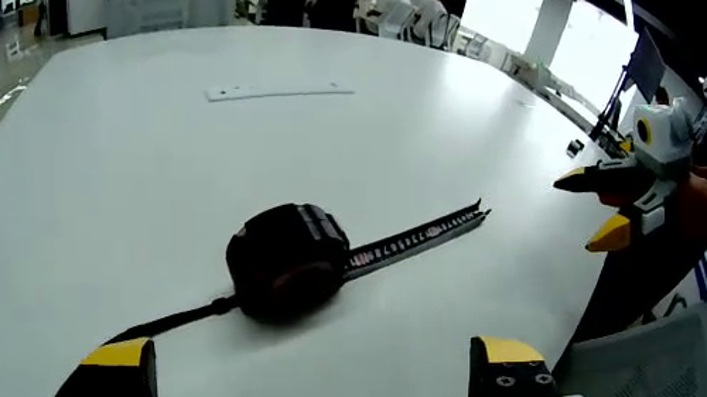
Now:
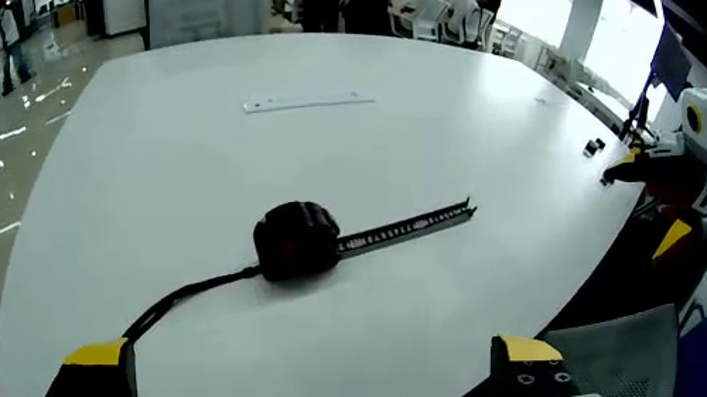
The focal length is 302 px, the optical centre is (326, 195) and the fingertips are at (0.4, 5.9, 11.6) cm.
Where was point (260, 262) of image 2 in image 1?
[237, 290]
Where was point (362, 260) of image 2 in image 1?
[370, 281]
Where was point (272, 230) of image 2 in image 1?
[254, 246]
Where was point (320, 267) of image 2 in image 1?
[322, 295]
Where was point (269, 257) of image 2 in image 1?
[250, 284]
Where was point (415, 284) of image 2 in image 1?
[438, 309]
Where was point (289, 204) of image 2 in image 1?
[281, 208]
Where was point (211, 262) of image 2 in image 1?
[174, 296]
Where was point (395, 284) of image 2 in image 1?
[415, 311]
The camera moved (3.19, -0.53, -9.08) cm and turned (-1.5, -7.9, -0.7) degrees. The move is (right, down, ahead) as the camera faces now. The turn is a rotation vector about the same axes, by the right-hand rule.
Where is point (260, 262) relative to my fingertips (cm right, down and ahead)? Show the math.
Match in image 1: (237, 290)
Lens distortion: too large to triangulate
Estimated depth: about 30.7 cm
Right of the camera: about -6.9 cm
Down from the camera: about 7.0 cm
From the fingertips = (right, down, depth) - fingertips = (-6.9, 7.0, 30.7) - (0.4, 5.9, 11.6) = (-7.3, 1.1, 19.1) cm
Would closing now pinch that exact spot? no
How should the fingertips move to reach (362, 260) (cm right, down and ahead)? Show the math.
Match in image 1: (370, 281)
Lens distortion: small
Corrected for the turn = (370, 281) rotated by (1.5, 7.9, 0.7) degrees = (412, 276)
Parallax in x = 412 - 362 = 50 px
Pixels from centre = 412 - 326 = 86 px
Depth = (focal length * move right - pixels from centre * move ahead) / parallax = (302 * 3.19 - 86 * (-9.08)) / 50 = (963.38 - (-780.88)) / 50 = 1744.26 / 50 = 34.9 cm
Right of the camera: about 4.3 cm
Down from the camera: about 7.7 cm
From the fingertips = (right, down, depth) - fingertips = (4.3, 7.7, 34.9) - (0.4, 5.9, 11.6) = (3.9, 1.8, 23.3) cm
Would closing now pinch that exact spot? no
